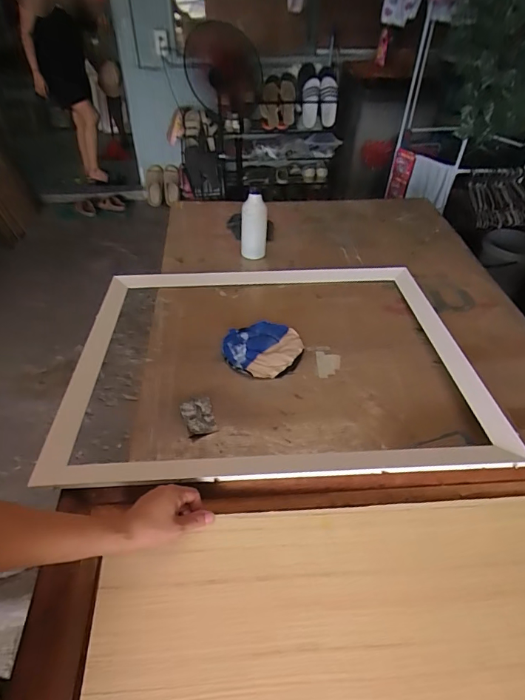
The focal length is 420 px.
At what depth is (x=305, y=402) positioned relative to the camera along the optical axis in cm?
83.4

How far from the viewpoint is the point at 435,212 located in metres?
1.396

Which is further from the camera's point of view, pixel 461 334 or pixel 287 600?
pixel 461 334

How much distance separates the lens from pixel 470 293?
43.81 inches

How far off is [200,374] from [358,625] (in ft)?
1.695

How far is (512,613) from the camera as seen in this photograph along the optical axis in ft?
1.785

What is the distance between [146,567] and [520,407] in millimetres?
740

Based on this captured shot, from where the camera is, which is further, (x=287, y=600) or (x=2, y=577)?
(x=2, y=577)

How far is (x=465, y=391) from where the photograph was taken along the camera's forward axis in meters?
0.830

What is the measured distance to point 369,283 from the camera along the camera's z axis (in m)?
1.126

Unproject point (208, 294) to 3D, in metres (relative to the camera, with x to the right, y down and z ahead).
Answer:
(-0.138, -0.144, 1.089)

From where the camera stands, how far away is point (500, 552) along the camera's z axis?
0.600m

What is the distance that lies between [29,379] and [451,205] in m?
2.331

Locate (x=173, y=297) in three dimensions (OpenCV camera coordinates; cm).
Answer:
(-22.7, -13.5, 107.4)

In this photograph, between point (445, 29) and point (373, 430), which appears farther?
point (445, 29)

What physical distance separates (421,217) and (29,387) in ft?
5.541

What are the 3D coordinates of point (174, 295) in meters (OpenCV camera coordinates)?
(-0.224, -0.139, 1.078)

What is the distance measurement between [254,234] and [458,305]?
1.883ft

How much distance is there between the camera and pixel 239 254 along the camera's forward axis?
4.032 feet

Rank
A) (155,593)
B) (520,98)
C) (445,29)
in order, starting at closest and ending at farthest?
(155,593) < (520,98) < (445,29)

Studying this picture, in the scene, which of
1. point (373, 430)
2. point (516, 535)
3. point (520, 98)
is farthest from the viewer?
point (520, 98)

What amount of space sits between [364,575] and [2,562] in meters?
0.435

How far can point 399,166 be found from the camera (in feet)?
7.819
